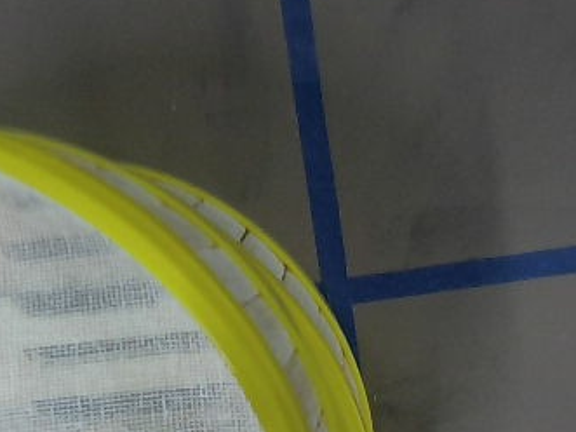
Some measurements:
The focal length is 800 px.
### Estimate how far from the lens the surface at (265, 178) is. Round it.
0.29 meters

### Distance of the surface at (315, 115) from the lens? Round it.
0.29 meters

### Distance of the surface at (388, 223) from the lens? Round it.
0.29 meters

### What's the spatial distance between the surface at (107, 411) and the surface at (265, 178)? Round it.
0.11 meters

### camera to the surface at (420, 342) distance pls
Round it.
0.29 meters

